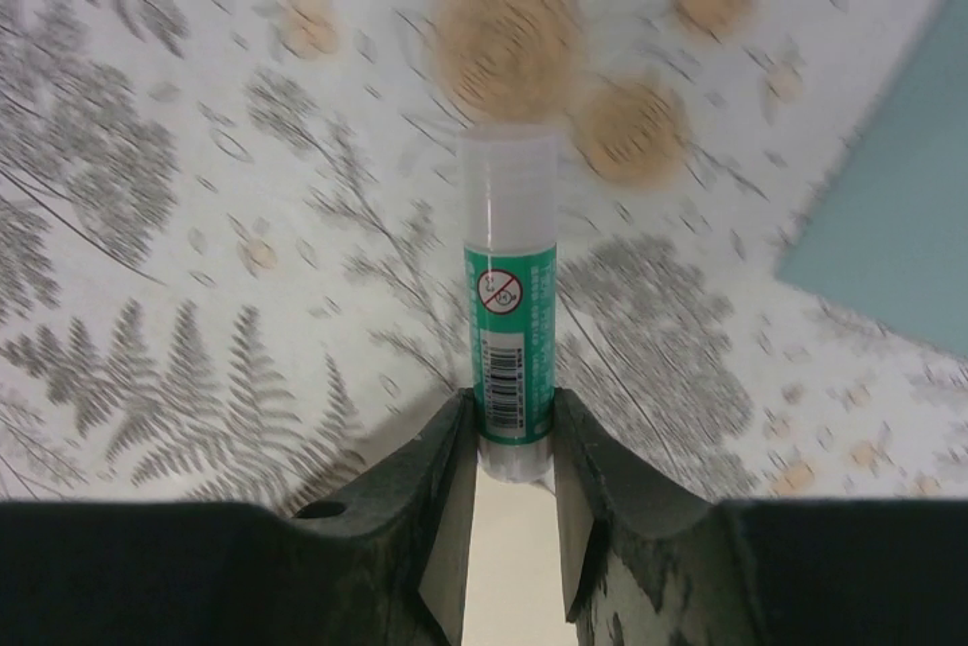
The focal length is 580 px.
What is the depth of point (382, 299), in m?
0.184
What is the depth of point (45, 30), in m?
0.151
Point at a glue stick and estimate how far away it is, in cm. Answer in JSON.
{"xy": [506, 154], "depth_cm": 10.8}
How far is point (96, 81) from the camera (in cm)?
15.6
